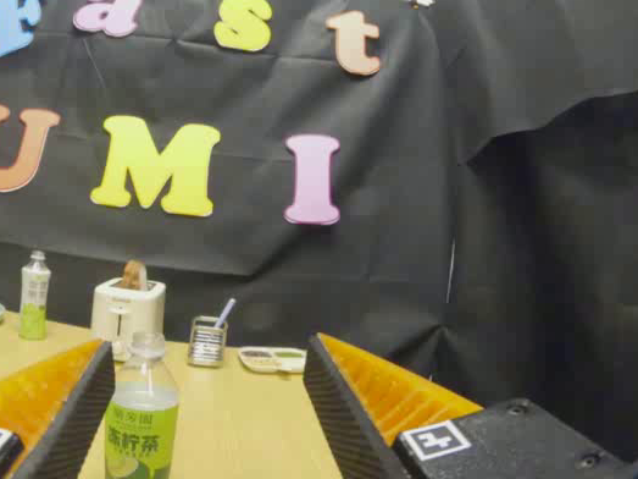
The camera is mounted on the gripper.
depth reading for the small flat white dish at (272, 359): 75.6 cm.
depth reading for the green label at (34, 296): 62.1 cm.
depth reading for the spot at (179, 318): 94.3 cm.
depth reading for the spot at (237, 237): 99.2 cm.
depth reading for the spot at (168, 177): 95.6 cm.
